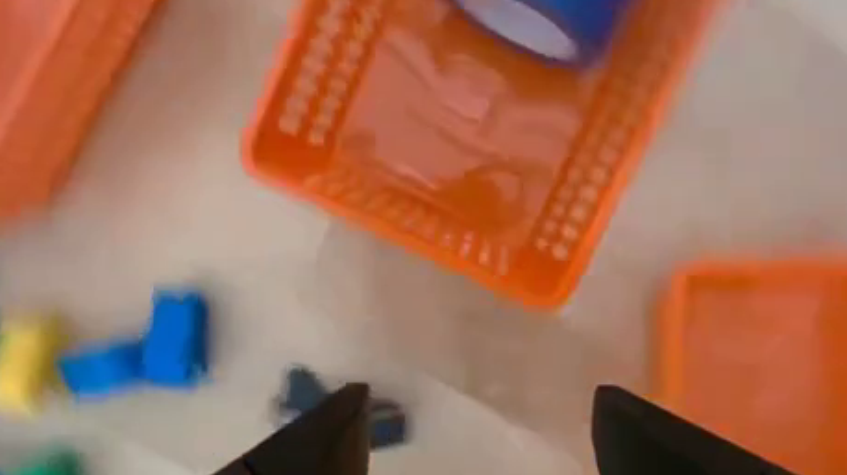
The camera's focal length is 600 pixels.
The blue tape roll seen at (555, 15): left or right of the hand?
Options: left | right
right
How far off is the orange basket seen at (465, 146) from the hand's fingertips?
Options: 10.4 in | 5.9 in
5.9 in
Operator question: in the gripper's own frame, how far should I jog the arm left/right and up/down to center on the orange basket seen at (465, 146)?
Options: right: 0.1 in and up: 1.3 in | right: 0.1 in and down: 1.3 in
right: 0.1 in and up: 1.3 in
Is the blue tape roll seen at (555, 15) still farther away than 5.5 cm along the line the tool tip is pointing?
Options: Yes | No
Yes
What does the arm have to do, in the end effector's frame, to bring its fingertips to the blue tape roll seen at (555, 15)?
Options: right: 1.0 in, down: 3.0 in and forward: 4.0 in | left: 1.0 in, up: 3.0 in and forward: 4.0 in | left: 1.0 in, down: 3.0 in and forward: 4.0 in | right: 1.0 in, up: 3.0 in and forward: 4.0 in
right: 1.0 in, up: 3.0 in and forward: 4.0 in
